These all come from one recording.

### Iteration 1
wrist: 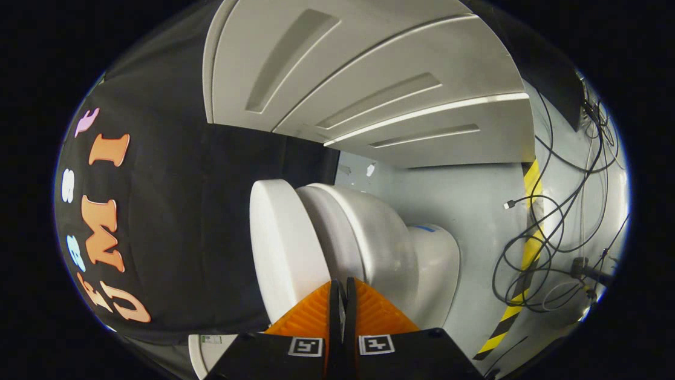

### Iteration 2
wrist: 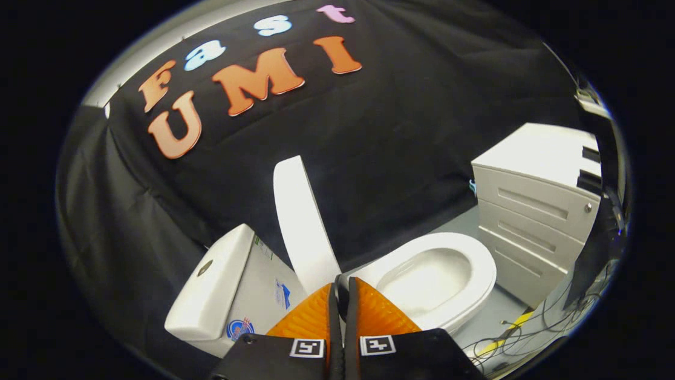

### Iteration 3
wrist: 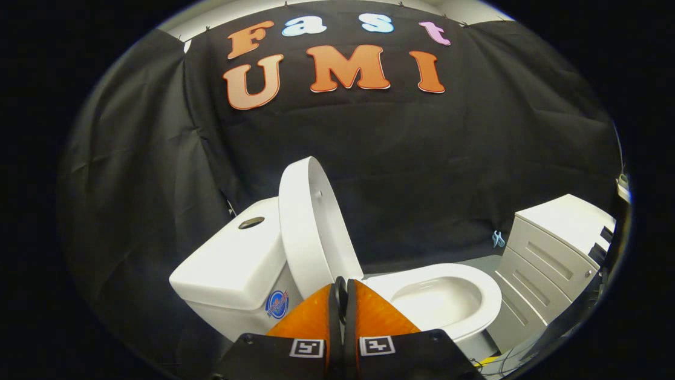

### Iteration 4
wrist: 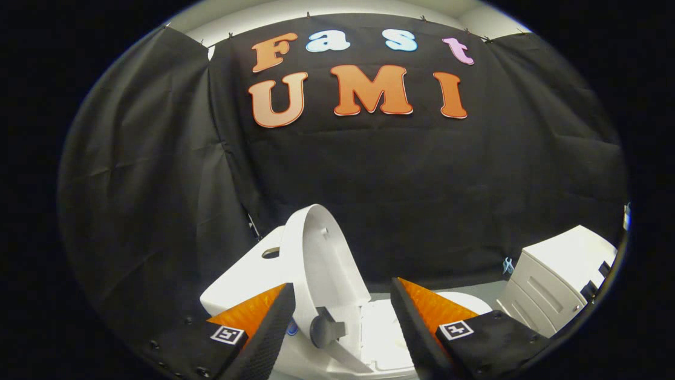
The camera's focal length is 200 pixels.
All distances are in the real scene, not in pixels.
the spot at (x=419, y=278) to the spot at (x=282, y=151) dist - 114.3 cm
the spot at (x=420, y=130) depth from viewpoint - 86.1 cm
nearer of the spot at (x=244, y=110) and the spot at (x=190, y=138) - the spot at (x=190, y=138)
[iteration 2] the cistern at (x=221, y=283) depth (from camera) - 22.7 cm
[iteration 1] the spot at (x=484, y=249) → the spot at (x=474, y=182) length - 11.9 cm
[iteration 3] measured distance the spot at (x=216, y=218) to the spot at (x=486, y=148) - 154.3 cm
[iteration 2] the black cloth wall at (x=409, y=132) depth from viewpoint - 95.4 cm
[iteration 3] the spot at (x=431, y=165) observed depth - 91.3 cm
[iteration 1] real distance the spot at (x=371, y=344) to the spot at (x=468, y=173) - 30.7 cm
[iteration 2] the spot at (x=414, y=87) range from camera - 90.7 cm
